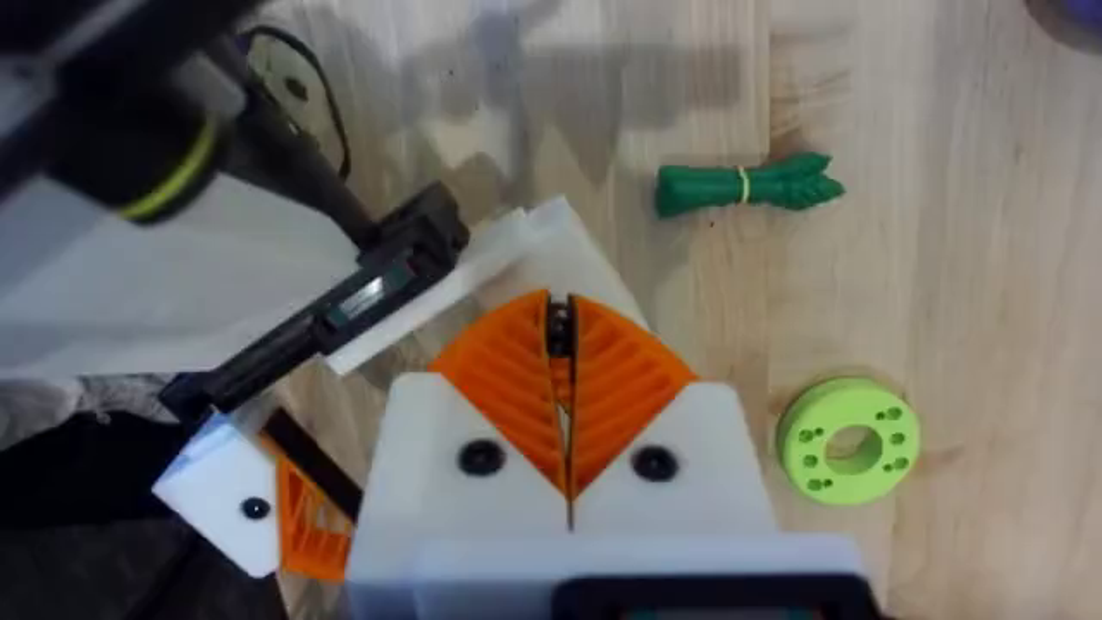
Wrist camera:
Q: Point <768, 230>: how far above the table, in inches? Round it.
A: Its height is 0 in.
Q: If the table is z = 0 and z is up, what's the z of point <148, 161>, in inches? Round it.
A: Its height is 11 in.
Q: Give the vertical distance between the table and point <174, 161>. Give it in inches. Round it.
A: It's 11 in up.
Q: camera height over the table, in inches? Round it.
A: It's 15 in up.
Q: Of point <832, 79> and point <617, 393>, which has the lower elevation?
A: It's point <832, 79>.
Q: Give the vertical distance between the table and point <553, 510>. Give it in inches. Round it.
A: It's 11 in up.
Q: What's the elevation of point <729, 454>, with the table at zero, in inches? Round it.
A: Its height is 11 in.
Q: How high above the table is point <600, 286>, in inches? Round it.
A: It's 7 in up.
